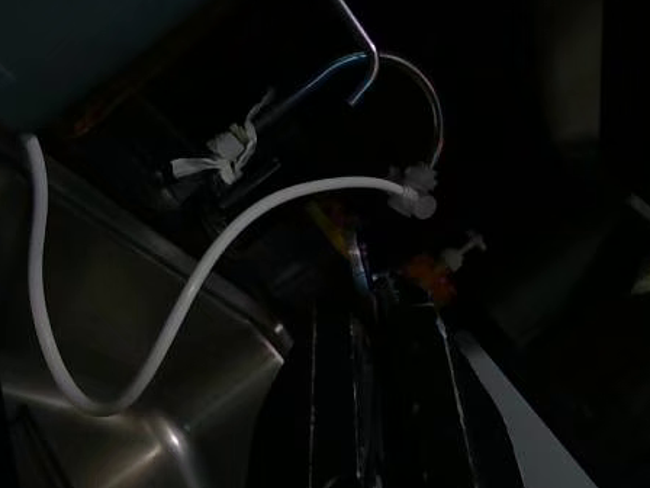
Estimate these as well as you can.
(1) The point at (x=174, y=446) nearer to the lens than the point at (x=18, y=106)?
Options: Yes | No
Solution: No
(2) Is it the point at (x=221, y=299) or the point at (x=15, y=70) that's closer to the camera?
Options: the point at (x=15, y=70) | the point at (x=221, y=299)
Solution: the point at (x=15, y=70)
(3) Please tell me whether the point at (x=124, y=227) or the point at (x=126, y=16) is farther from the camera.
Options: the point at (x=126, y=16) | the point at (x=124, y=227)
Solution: the point at (x=124, y=227)
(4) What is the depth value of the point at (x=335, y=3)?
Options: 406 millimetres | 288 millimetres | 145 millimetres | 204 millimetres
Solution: 406 millimetres
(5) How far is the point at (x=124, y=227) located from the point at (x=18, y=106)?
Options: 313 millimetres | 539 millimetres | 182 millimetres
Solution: 182 millimetres
